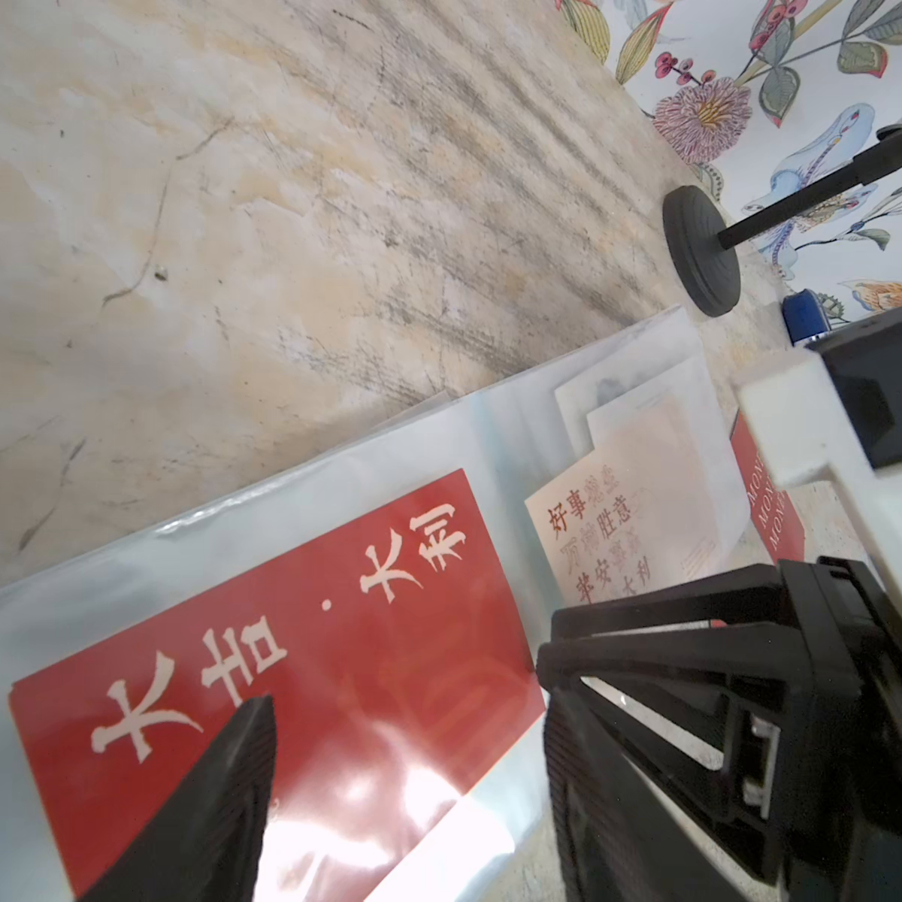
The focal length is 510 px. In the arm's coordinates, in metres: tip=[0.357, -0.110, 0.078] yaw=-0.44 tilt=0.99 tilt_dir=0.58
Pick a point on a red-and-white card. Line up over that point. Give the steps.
Red-and-white card: pixel (368, 628)
Spot straight below the gripper: (286, 694)
Error right in the image ~ 0.025 m
Error up in the image ~ 0.016 m
Image right, in the arm's axes = (cos(yaw), sin(yaw)) = (cos(-0.44), sin(-0.44)) = (0.905, -0.426)
Image up, in the arm's axes = (-sin(yaw), cos(yaw)) = (0.426, 0.905)
Move = error right * image right + error up * image up = 0.025 * (0.905, -0.426) + 0.016 * (0.426, 0.905) = (0.029, 0.004) m
Target = tip + move = (0.357, -0.110) + (0.029, 0.004) = (0.386, -0.106) m
Distance to move = sqrt(0.029**2 + 0.004**2) = 0.029 m
Lined up to begin with (within 0.02 m)? 0.029 >= 0.02, so no
